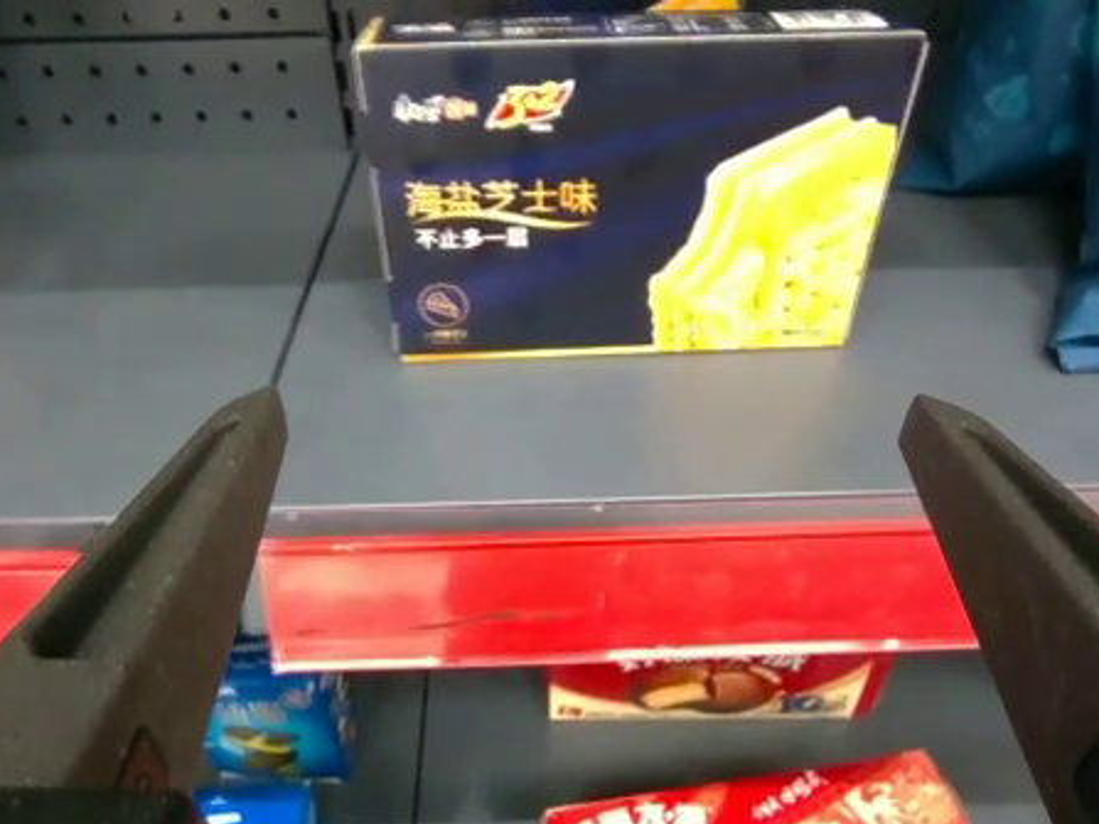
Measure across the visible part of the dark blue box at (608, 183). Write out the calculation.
Actual size ~ 16.5 cm
Edges: (373, 191), (891, 174)
Size in the image = sqrt((891 - 373)**2 + (191 - 174)**2) = 518 px
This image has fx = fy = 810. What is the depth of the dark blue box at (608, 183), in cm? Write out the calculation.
Distance from the camera = focal length * actual size / size in the image = 810 * 16.5 / 518 = 25.8 cm
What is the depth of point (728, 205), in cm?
26.0
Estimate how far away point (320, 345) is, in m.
0.304
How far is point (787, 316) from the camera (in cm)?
28.7
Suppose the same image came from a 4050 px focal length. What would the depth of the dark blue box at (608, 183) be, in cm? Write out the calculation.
Distance from the camera = focal length * actual size / size in the image = 4050 * 16.5 / 518 = 129.0 cm
